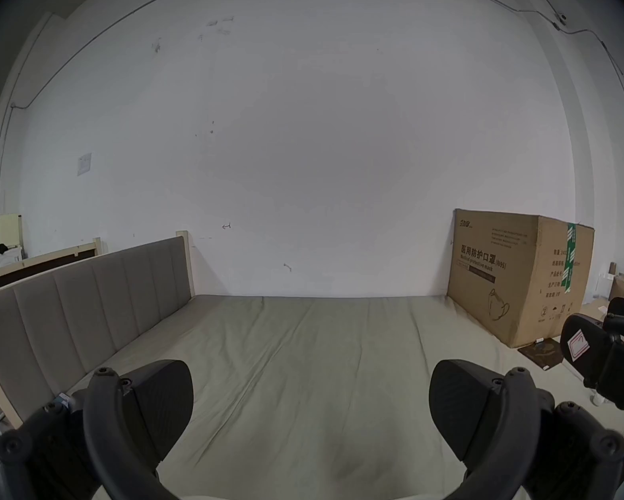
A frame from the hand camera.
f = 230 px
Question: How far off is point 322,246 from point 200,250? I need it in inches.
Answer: 27 inches

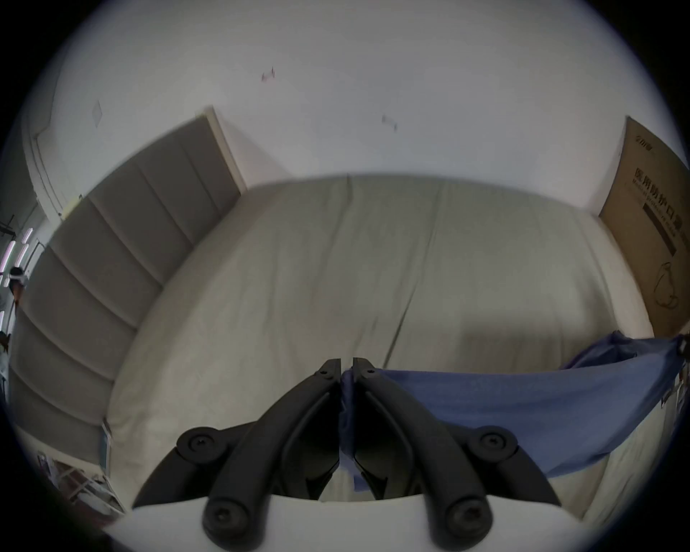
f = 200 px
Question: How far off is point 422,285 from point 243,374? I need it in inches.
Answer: 12 inches

